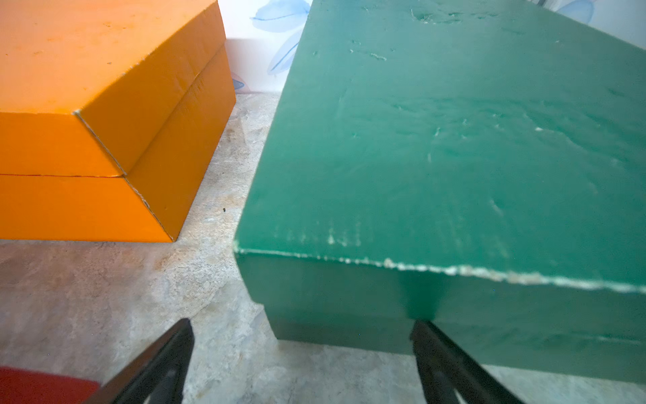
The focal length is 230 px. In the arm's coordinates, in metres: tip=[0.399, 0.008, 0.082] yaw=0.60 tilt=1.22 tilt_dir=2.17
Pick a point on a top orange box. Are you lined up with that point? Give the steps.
Top orange box: at (133, 54)
Where the gripper would land, going straight down: (308, 365)
Offset right in the image ~ -0.125 m
Offset up in the image ~ 0.149 m
Image right, in the arm's axes = (cos(yaw), sin(yaw)) = (cos(0.60), sin(0.60)) = (0.825, 0.565)
Image up, in the arm's axes = (-sin(yaw), cos(yaw)) = (-0.565, 0.825)
Move = offset right * image right + offset up * image up = -0.125 * (0.825, 0.565) + 0.149 * (-0.565, 0.825) = (-0.187, 0.052) m
Target = tip + move = (0.399, 0.008) + (-0.187, 0.052) = (0.212, 0.060) m
Distance to move = sqrt((-0.187)**2 + 0.052**2) = 0.194 m
Lined up (within 0.02 m)? 0.194 >= 0.02, so no
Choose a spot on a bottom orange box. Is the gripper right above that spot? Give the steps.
Bottom orange box: at (135, 206)
Where the gripper would land, going straight down: (308, 365)
Offset right in the image ~ -0.126 m
Offset up in the image ~ 0.079 m
Image right, in the arm's axes = (cos(yaw), sin(yaw)) = (cos(0.60), sin(0.60)) = (0.825, 0.565)
Image up, in the arm's axes = (-sin(yaw), cos(yaw)) = (-0.565, 0.825)
Move = offset right * image right + offset up * image up = -0.126 * (0.825, 0.565) + 0.079 * (-0.565, 0.825) = (-0.149, -0.006) m
Target = tip + move = (0.399, 0.008) + (-0.149, -0.006) = (0.250, 0.002) m
Distance to move = sqrt((-0.149)**2 + (-0.006)**2) = 0.149 m
Lined up (within 0.02 m)? 0.149 >= 0.02, so no
